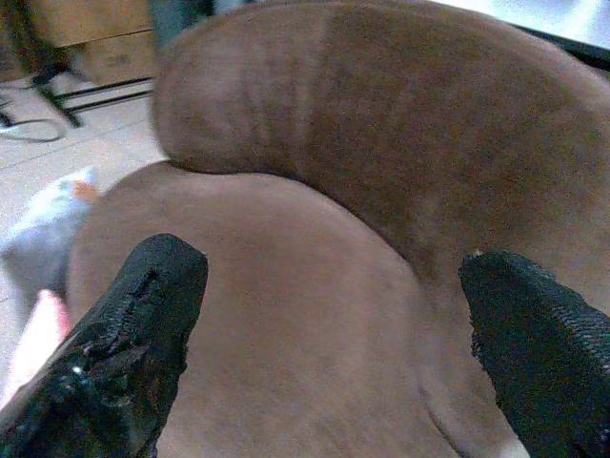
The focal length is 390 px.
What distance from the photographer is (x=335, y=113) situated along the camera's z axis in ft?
2.341

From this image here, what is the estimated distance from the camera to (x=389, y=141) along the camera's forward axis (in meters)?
0.662

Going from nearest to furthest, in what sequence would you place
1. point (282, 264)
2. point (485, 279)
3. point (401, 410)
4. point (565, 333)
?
point (565, 333) → point (485, 279) → point (401, 410) → point (282, 264)

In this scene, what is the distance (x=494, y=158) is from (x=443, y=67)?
0.182 metres

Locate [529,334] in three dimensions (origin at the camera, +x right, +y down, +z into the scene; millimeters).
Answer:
(44, 21, 76)

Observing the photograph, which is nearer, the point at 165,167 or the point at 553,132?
the point at 553,132

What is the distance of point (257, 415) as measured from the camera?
0.447m

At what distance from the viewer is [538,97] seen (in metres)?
0.520

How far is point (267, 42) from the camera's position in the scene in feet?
2.344

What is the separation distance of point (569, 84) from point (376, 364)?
45.2cm

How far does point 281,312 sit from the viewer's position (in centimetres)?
54.4

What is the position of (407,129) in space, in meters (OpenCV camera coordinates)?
(0.168, -0.162, 0.640)

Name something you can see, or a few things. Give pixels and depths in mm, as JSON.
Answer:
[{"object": "seat cushion", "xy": [286, 315], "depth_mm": 542}]

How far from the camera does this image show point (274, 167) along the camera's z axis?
82.7cm

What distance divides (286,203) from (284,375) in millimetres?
349

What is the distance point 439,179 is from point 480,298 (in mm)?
541

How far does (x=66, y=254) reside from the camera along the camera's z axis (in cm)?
67.6

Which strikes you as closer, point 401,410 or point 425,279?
point 401,410
